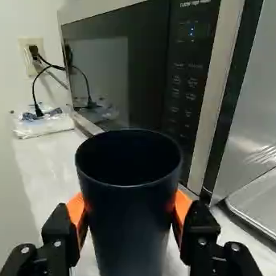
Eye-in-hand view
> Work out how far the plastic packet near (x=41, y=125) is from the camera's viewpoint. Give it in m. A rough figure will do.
0.58
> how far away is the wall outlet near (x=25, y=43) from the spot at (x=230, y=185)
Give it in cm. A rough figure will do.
70
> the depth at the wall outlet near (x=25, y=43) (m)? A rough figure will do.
0.62
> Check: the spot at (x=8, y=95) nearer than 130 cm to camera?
yes
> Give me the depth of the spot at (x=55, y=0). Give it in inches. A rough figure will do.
25
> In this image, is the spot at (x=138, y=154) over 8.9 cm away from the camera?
yes
